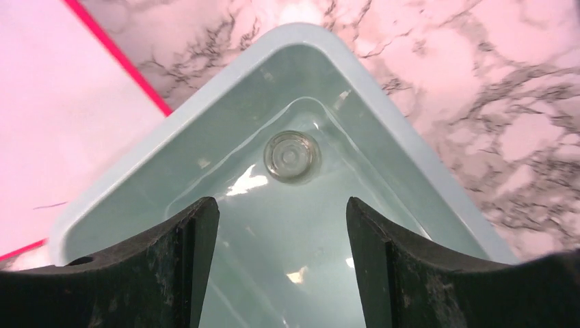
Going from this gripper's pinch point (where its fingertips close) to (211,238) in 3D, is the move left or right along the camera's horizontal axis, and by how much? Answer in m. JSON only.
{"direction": "left", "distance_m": 0.032}

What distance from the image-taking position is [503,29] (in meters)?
0.28

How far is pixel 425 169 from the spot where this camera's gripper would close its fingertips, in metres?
0.07

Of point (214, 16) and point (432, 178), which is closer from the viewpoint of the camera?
point (432, 178)

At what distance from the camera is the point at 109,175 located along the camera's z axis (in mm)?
167

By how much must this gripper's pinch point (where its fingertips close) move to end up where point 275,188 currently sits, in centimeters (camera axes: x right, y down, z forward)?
(-1.2, 0.5, 15.2)

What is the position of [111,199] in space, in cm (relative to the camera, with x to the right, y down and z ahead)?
(-10.6, 2.0, 17.3)

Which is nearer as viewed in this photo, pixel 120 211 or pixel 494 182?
pixel 120 211

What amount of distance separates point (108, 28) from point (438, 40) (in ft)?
1.11

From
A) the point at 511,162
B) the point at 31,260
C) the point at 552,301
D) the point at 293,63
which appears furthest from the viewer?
the point at 31,260

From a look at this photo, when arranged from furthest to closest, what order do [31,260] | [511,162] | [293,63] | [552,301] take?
[31,260] → [511,162] → [293,63] → [552,301]

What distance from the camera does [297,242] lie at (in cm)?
30.1

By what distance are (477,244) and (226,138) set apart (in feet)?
0.56

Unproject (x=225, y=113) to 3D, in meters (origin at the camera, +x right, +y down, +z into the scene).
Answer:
(-0.040, -0.032, 0.178)

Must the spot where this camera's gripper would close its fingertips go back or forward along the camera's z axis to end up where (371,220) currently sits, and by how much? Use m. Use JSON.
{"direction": "back", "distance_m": 0.042}

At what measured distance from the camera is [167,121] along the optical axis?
16.2 cm

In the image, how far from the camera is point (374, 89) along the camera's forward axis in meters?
0.15

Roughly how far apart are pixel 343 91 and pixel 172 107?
211 mm

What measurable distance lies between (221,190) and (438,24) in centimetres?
26.8

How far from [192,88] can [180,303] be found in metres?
0.25

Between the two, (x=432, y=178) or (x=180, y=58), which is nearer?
(x=432, y=178)

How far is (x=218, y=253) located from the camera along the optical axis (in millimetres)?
307

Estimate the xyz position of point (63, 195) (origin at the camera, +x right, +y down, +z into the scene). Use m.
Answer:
(-0.202, 0.027, 0.260)

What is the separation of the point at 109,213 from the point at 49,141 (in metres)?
0.09

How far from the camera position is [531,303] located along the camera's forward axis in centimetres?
3.8

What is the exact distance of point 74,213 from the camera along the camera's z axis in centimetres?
16.8

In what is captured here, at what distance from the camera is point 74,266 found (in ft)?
0.21
